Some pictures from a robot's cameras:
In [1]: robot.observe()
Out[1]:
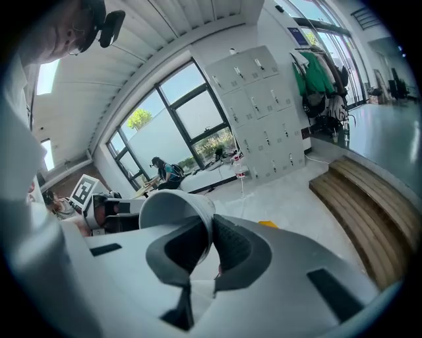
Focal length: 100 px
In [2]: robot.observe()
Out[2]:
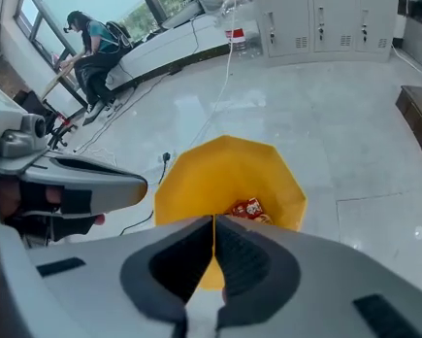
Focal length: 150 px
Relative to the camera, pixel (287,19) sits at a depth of 0.48 m.
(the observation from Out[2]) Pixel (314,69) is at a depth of 0.63 m.
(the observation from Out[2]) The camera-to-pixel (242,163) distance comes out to 0.31 m.
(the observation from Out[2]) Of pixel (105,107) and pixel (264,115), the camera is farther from pixel (105,107).
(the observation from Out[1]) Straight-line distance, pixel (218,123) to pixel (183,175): 1.43 m.
